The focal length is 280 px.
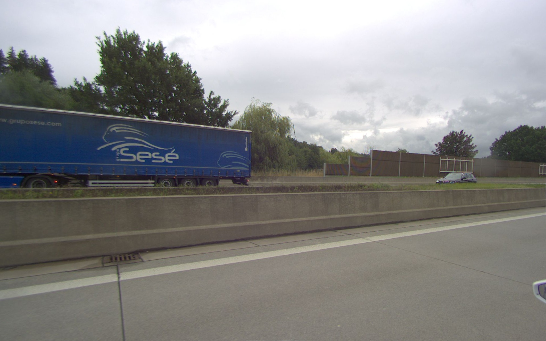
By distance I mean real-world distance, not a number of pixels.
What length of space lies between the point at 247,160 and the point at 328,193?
12.1 meters

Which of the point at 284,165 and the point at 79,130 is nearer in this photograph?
the point at 79,130

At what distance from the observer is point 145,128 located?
1598 centimetres

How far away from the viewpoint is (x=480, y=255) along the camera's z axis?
5.19m

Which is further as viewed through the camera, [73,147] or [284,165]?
[284,165]

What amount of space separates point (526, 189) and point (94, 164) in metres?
22.9

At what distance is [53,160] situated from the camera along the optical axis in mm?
13732

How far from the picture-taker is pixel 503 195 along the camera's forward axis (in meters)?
13.3

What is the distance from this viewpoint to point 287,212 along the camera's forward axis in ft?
23.0

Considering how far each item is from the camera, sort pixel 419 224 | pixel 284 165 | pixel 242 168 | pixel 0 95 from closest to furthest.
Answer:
pixel 419 224 < pixel 242 168 < pixel 0 95 < pixel 284 165

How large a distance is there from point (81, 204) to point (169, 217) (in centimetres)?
148

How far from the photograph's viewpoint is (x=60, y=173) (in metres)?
14.3

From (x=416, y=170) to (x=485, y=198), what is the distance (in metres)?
32.9

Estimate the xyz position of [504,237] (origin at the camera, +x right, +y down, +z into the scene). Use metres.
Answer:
(5.53, 1.50, 6.75)

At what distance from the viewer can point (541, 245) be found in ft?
20.1

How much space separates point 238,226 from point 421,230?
15.5 ft

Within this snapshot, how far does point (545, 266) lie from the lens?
15.5ft

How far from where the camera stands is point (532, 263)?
4666 millimetres

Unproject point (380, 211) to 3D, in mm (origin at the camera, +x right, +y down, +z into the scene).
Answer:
(3276, 1171, 8739)

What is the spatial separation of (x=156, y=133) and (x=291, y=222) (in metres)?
12.3

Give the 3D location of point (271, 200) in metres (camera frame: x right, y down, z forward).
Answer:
(-0.09, 0.65, 6.80)

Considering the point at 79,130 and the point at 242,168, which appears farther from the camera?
the point at 242,168

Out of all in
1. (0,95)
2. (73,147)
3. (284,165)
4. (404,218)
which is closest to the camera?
(404,218)
